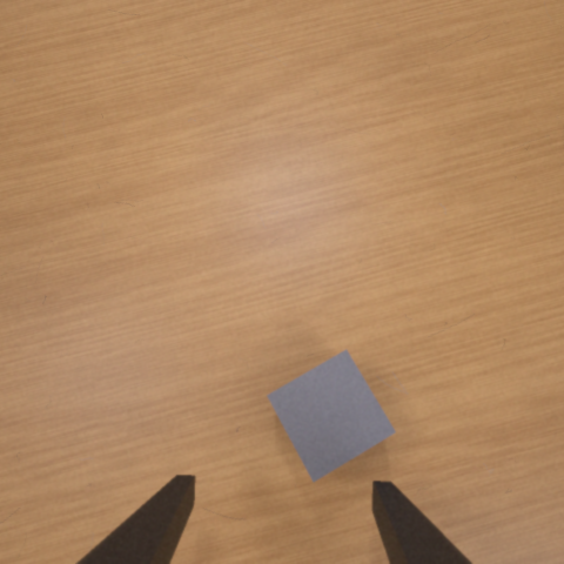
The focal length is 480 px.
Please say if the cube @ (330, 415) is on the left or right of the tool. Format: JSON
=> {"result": "right"}
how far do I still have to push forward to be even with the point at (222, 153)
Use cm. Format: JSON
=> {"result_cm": 7}
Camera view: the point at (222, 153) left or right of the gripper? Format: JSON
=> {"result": "left"}
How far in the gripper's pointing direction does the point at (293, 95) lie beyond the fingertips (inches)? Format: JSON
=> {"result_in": 3}
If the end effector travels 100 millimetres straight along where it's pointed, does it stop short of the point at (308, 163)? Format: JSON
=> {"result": false}
